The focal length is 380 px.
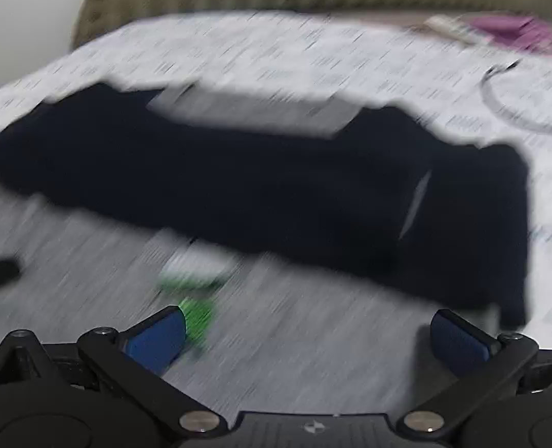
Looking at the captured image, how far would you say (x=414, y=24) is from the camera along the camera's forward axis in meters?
0.870

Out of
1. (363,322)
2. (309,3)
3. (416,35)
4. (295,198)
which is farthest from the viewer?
(309,3)

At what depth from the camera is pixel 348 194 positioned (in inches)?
7.82

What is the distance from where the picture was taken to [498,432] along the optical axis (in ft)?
0.155

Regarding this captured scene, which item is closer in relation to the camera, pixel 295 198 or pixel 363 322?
pixel 363 322

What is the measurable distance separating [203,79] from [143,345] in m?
0.363

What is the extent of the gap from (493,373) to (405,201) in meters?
0.133

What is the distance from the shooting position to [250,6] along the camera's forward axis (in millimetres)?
937

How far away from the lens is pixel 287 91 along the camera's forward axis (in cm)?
36.3

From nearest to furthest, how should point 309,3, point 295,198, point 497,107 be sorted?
1. point 295,198
2. point 497,107
3. point 309,3

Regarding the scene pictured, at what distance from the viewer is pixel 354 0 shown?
102.9cm

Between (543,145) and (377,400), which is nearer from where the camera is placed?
(377,400)

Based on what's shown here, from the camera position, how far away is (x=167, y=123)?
0.277m

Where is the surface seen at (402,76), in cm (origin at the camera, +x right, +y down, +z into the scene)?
(14.0, -16.7, 39.2)

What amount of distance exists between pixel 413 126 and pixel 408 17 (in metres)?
0.915

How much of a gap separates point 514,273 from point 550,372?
9.9 cm

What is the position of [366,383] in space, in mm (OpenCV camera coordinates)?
(33, 61, 134)

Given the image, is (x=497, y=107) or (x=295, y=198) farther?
(x=497, y=107)

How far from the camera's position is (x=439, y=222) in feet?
0.606

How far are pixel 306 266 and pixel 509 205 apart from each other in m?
0.122

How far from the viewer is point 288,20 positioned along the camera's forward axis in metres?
0.607

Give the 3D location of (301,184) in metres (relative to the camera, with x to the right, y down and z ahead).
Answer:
(0.014, -0.022, 0.212)

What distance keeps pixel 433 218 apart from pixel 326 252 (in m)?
0.061
